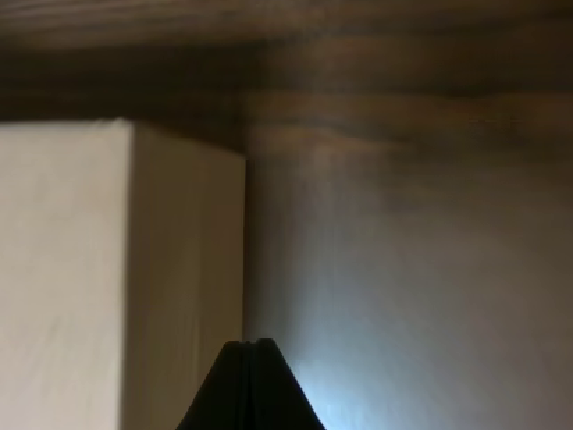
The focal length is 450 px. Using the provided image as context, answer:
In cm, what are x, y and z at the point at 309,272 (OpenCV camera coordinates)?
(1.0, 2.5, 20.2)

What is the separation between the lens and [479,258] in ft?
0.616

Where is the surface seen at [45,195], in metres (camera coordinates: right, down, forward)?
(-0.062, -0.005, 0.111)

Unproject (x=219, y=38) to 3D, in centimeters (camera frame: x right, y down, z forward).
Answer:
(-3.2, -8.3, 20.9)

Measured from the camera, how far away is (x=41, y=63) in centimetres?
23.0

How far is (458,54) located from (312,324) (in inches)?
5.07

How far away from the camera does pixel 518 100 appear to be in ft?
0.603

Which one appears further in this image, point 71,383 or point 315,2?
point 315,2

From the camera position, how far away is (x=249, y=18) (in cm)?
20.6

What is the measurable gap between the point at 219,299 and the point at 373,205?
77 millimetres

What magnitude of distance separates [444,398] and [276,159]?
12.3cm

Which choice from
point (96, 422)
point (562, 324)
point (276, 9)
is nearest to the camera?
point (96, 422)

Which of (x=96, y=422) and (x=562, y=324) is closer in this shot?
(x=96, y=422)

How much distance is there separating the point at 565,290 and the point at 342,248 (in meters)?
0.086

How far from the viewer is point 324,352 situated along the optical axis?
0.201 m

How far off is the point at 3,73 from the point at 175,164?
0.563ft

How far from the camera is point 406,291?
19.4 cm

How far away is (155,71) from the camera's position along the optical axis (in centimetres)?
21.6

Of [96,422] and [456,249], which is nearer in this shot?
[96,422]

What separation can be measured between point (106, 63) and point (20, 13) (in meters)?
0.064

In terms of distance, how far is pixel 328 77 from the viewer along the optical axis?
0.653ft

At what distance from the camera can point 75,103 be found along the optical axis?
0.226 m

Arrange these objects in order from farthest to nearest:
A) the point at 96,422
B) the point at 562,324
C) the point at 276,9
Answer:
the point at 276,9 → the point at 562,324 → the point at 96,422
